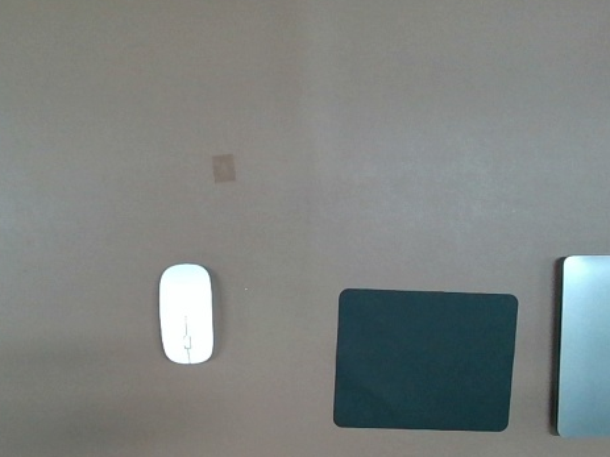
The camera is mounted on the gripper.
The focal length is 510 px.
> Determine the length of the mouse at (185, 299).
0.114 meters
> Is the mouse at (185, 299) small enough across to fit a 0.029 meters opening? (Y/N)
N
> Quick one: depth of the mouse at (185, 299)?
0.572 meters
